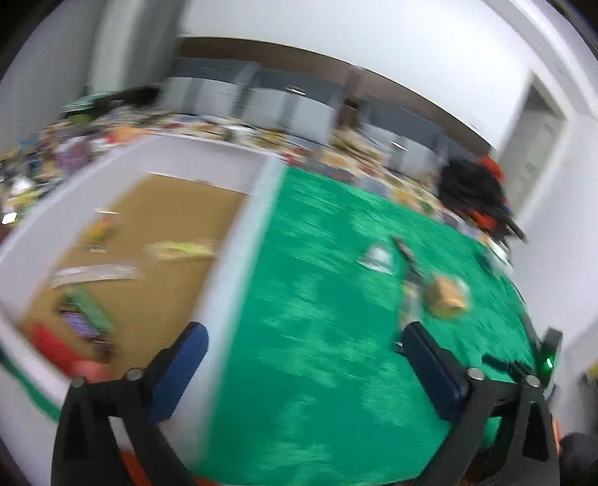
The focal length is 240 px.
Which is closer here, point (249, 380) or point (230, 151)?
point (249, 380)

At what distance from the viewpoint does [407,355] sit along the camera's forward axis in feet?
0.321

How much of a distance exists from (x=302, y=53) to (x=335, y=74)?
25.3cm

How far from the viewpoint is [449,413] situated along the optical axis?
0.052 m

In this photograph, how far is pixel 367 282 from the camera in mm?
386

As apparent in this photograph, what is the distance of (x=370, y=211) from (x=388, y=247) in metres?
0.142

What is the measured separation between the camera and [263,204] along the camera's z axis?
29.7cm

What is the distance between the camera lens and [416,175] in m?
1.363

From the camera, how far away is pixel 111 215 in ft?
1.059

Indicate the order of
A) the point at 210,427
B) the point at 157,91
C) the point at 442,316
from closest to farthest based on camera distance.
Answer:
1. the point at 210,427
2. the point at 442,316
3. the point at 157,91

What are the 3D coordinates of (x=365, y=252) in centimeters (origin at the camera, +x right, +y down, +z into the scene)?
(13.1, 1.8, 45.2)

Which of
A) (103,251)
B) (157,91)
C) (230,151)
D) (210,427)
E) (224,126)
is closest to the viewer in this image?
(210,427)

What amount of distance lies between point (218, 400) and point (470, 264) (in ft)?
2.397

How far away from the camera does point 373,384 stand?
0.245 m

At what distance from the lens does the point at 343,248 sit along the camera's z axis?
17.33 inches

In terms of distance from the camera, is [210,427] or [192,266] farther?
[192,266]

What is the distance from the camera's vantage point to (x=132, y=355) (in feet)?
0.609

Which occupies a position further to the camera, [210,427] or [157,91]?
[157,91]

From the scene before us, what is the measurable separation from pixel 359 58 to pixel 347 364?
1.668 m

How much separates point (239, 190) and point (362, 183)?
0.651 m

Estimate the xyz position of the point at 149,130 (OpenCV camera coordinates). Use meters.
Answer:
(-0.714, -0.553, 0.875)

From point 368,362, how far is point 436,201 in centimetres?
127.0

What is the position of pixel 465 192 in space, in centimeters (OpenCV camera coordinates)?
(101.2, -32.4, 116.3)
